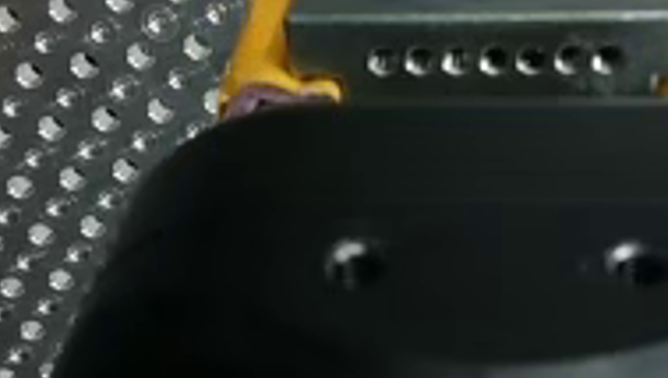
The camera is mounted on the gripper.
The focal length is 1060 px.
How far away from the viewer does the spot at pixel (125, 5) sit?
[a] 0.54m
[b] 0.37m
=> b
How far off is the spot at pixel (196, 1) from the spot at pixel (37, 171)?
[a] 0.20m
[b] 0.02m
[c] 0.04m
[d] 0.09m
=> d
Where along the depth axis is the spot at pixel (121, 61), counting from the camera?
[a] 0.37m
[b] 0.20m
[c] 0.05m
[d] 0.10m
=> a
